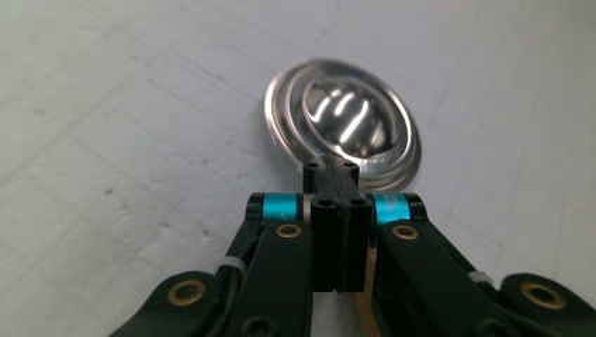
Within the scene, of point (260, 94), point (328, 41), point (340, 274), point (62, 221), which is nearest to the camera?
point (340, 274)

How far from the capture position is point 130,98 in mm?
132

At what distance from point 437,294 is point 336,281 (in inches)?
1.21

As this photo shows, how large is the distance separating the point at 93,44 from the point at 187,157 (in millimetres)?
76

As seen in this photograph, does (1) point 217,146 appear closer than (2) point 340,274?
No

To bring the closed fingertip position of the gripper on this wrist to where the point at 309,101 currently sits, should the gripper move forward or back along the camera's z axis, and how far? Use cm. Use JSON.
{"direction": "forward", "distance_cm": 1.9}

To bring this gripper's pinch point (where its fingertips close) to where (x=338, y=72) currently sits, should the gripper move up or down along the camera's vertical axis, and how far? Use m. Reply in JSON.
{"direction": "up", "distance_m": 0.054}

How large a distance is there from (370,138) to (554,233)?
3.74 inches

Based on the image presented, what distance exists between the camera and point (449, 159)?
0.473 feet

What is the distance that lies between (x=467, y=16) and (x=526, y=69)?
0.162ft

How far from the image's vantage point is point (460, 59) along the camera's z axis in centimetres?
17.5

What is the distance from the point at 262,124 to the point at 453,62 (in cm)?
11.8

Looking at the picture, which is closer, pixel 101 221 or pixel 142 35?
pixel 101 221

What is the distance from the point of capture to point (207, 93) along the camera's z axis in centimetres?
13.9

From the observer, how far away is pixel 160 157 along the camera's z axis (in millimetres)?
123

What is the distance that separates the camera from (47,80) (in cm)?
13.0

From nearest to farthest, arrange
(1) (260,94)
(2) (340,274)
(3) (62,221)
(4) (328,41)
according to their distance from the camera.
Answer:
1. (2) (340,274)
2. (3) (62,221)
3. (1) (260,94)
4. (4) (328,41)

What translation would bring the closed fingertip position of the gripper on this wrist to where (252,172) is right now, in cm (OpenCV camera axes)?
(-2.9, -0.6, 1.3)

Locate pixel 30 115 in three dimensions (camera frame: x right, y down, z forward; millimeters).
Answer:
(-108, -21, 122)

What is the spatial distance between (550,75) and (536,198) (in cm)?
9.0

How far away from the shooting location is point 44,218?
10.7 centimetres

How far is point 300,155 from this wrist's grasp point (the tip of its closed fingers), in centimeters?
1.5

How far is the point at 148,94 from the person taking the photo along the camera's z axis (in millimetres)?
134

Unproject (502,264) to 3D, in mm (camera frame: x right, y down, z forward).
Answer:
(85, 40, 126)

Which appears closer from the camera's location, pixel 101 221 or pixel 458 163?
pixel 101 221

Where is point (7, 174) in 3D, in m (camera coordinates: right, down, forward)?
(-0.107, 0.002, 0.112)

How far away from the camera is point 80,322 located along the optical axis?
9.6cm
